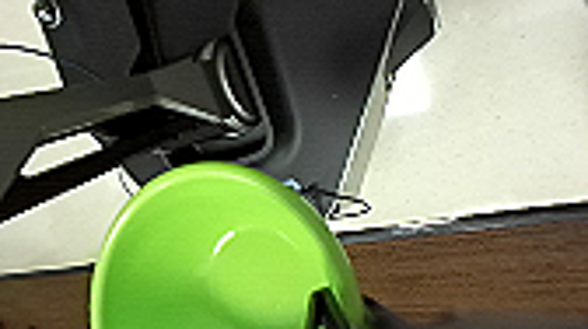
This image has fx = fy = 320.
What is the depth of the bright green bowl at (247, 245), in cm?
17.6
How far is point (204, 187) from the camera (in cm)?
17.7
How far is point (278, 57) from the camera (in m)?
0.437
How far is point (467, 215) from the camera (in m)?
0.741
